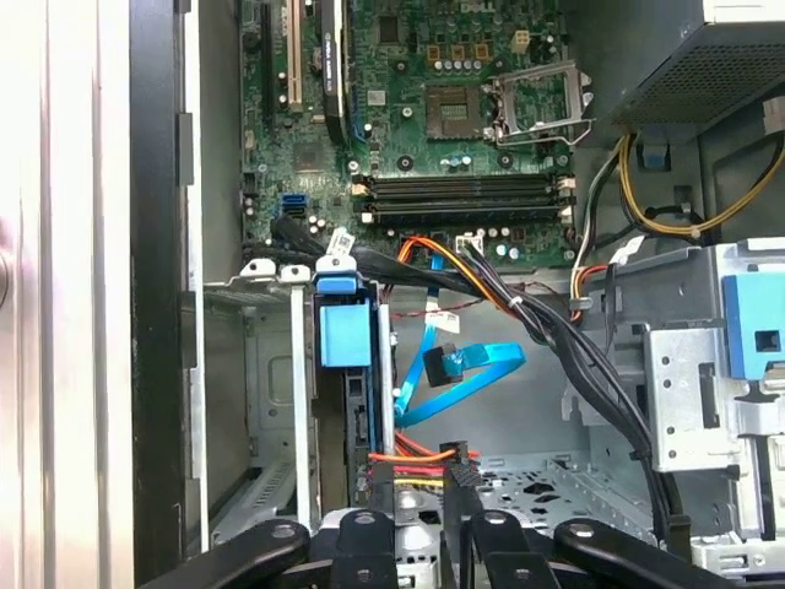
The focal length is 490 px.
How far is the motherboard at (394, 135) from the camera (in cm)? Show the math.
Physical size: about 23.9 cm
Edge pixels: (244, 135), (575, 135)
Size in pixels = 575 - 244 = 331 px
Distance = focal length * physical size / size in pixels = 490 * 23.9 / 331 = 35.4 cm
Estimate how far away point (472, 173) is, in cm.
36.1
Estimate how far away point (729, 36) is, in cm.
23.6
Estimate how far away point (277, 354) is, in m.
0.36
